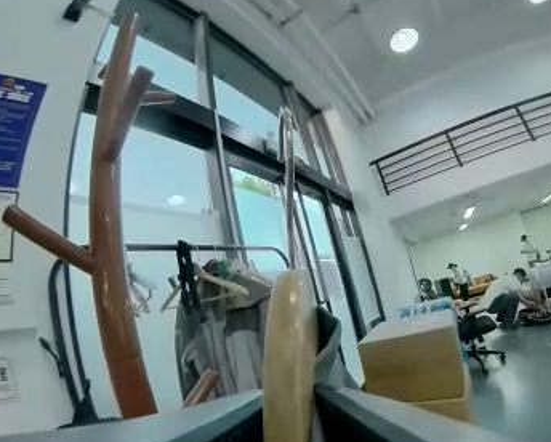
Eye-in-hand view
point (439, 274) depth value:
4.30m
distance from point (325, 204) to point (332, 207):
0.11m
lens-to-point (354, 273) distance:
2.97m
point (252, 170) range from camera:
2.11m
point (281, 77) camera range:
3.64m
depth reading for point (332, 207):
3.03m
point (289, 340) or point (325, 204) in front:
Point (289, 340)
